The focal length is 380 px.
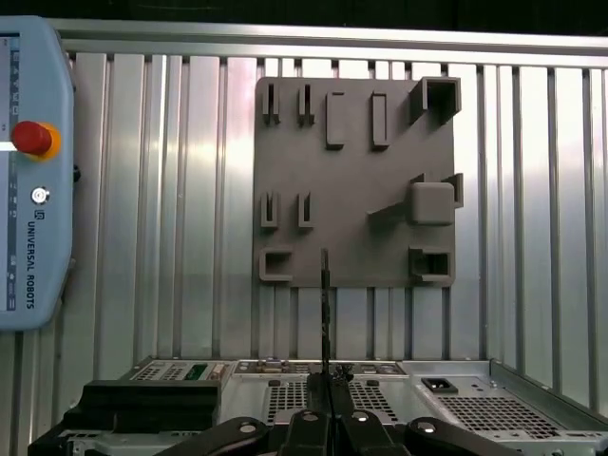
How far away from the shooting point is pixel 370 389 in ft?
0.98

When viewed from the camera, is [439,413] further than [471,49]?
No

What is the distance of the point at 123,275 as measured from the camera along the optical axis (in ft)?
1.25

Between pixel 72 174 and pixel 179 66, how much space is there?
15.3 cm

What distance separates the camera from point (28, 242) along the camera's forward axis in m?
0.34

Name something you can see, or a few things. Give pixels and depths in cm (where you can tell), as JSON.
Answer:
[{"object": "ram", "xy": [325, 294]}, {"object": "teach pendant", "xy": [29, 180], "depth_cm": 34.1}, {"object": "tray", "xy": [361, 189], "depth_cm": 38.7}]

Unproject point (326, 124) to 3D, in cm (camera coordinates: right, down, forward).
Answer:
(2.4, -11.0, 38.2)

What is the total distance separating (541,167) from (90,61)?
49.0 centimetres

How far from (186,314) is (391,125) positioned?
28.6 centimetres

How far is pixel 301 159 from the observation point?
387mm

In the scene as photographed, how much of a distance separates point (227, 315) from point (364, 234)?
0.533ft

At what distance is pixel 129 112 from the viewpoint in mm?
388

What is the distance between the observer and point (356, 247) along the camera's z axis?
0.39 meters

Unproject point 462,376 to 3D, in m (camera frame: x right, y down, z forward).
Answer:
(0.158, 0.143, 0.371)

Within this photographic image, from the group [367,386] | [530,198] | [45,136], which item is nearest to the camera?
[367,386]

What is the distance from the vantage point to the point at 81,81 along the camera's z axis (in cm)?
38.8

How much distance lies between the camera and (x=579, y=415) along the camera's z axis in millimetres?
262

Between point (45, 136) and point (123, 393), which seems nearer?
point (123, 393)
